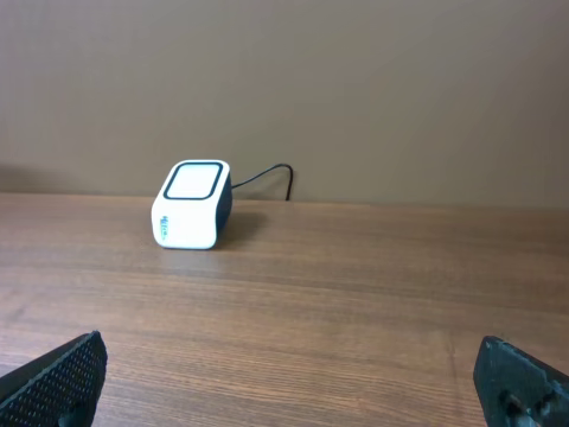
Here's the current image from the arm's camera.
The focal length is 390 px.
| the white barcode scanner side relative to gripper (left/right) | Left. |
